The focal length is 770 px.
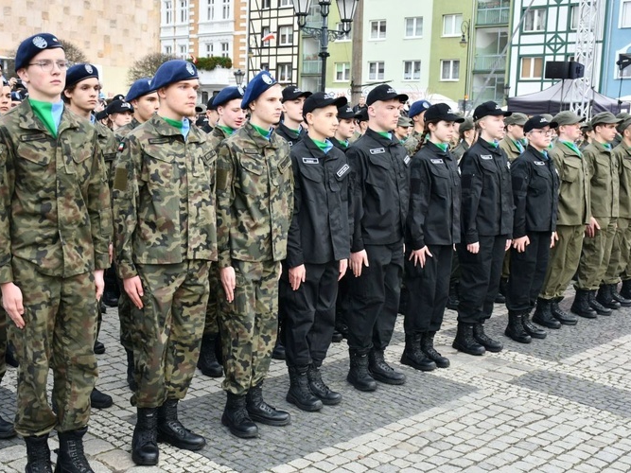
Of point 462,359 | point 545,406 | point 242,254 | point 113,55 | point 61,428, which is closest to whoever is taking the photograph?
point 61,428

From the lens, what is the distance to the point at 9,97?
786 cm

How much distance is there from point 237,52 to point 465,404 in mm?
56275

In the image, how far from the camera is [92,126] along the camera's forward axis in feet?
14.1

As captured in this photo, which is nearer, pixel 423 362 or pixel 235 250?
pixel 235 250

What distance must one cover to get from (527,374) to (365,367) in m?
1.55

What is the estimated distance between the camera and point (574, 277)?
10.9 metres

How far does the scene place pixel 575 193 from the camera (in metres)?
8.59

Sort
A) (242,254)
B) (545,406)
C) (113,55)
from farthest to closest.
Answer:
(113,55) → (545,406) → (242,254)

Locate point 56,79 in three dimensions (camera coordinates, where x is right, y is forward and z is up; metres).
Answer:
(-1.38, 4.11, 0.84)

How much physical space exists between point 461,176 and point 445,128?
2.23 feet

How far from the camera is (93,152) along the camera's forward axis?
14.0 ft

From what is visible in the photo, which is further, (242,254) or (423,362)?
(423,362)

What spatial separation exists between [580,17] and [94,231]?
14.0m

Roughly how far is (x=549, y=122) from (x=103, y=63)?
32.1 metres

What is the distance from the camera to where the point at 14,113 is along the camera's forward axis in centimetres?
405

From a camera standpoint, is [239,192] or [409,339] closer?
[239,192]

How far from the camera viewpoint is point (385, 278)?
627 centimetres

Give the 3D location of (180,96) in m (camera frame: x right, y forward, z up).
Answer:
(-0.82, 4.66, 0.84)

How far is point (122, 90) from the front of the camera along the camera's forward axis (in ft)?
124

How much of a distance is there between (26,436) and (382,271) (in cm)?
301

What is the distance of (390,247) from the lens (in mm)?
6193

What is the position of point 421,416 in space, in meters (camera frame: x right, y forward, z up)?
(0.77, 5.58, -1.30)
